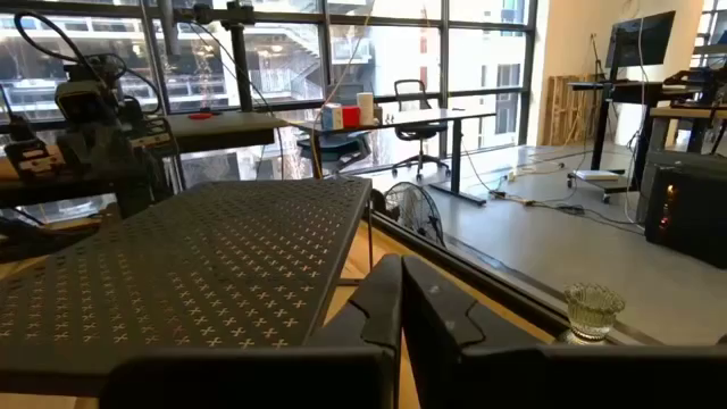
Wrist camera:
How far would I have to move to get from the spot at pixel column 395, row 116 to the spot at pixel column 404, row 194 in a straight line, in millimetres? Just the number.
1293
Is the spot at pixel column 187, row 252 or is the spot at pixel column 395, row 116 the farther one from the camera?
spot at pixel column 395, row 116
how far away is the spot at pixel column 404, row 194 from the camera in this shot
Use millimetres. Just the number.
1998
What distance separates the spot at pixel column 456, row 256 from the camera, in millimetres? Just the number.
499
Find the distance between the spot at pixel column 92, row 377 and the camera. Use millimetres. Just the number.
153
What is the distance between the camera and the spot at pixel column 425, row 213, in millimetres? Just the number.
2093
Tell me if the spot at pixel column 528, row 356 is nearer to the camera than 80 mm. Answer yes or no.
yes
